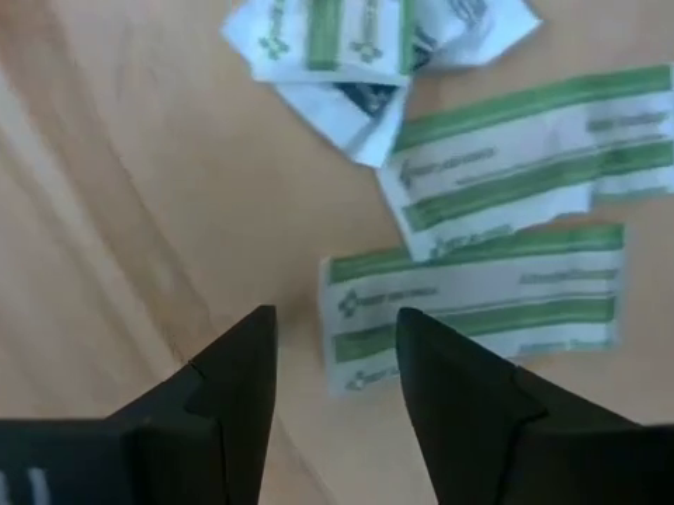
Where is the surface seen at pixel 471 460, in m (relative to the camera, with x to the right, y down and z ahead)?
(0.021, 0.033, 0.073)

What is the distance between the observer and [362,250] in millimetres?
113

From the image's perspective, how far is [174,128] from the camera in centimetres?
9.9

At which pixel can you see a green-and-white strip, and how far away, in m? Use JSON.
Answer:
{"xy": [475, 300], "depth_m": 0.121}

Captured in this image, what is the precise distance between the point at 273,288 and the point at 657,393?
12.0 centimetres

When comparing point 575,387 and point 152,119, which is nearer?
point 152,119

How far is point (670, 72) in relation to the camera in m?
0.127

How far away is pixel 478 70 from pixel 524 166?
0.087 ft

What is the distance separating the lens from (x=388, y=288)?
0.115 metres

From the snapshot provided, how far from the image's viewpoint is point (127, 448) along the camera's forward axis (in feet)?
0.106

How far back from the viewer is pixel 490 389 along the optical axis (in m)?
0.069

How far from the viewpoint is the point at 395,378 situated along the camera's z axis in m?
0.120

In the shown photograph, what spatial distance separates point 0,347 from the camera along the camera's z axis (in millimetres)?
96

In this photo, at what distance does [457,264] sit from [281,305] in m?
0.046

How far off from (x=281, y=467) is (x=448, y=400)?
0.058 metres

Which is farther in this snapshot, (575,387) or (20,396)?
(575,387)

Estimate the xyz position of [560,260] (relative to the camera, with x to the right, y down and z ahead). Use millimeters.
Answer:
(59, 2, 126)
